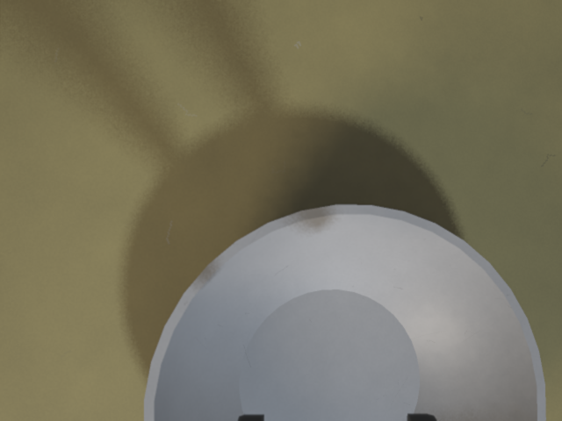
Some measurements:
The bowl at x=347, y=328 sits 20 centimeters from the camera.
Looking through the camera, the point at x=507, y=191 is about 22 centimeters away.
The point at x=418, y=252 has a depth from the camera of 19 centimeters.
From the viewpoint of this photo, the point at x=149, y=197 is 20 centimeters away.
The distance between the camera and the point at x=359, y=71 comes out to 21 centimeters.
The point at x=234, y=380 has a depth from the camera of 20 centimeters.
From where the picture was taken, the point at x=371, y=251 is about 19 centimeters away.
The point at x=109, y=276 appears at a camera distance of 20 centimeters.
